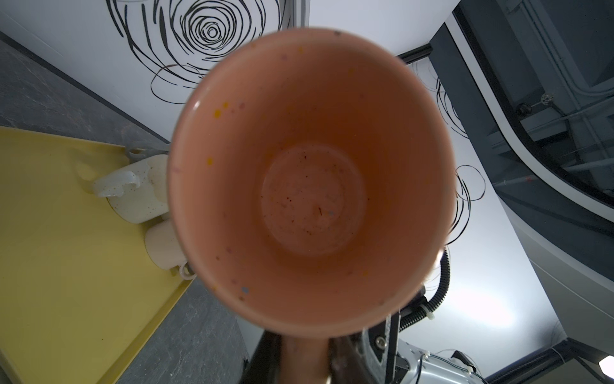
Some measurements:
**Question:** what is distance of pixel (301, 340) to the camera
Use mm. A rough figure will do. Leave out the unit.
**Answer:** 71

**Question:** What's the depth to pixel (298, 357)? Use mm. A rough figure will do. Leave out the unit.
**Answer:** 65

**Question:** Does pixel (161, 112) appear closer to the camera than pixel (55, 107) in this picture? (yes/no)
**Answer:** No

**Question:** Farther one, pixel (535, 165) or pixel (477, 184)?
**Answer:** pixel (535, 165)

**Question:** What's the distance from my viewpoint to pixel (145, 87)? Use mm. A rough figure will do. Leave out the unit.
**Answer:** 460

**Question:** Length of the straight line joining pixel (161, 112) and pixel (535, 165)? Use mm. A rough figure will do. Leave out the unit.
**Answer:** 2284

